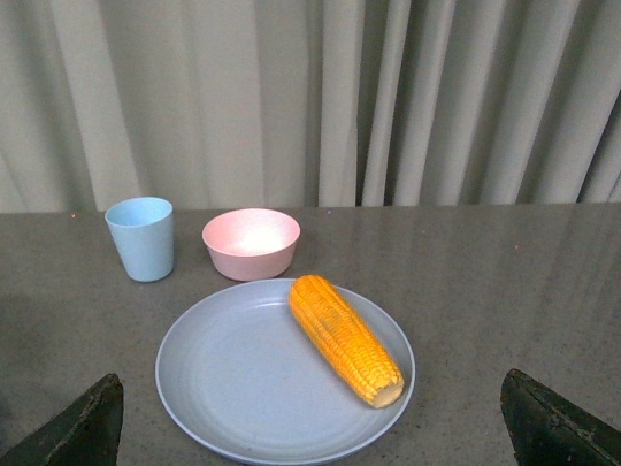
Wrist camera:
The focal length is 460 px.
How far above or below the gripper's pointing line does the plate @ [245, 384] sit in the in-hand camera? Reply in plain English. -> The plate @ [245, 384] is 21cm down.
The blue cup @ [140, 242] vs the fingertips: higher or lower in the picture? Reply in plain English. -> The blue cup @ [140, 242] is higher in the picture.
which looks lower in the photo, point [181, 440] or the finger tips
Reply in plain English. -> In the photo, point [181, 440] appears lower than the finger tips.
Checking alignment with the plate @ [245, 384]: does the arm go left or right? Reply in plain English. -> Going by the photo, left.
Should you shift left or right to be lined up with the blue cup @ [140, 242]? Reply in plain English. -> left
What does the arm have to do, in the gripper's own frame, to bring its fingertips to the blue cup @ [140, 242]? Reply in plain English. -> Move the gripper 16cm left, 15cm down and 39cm forward.
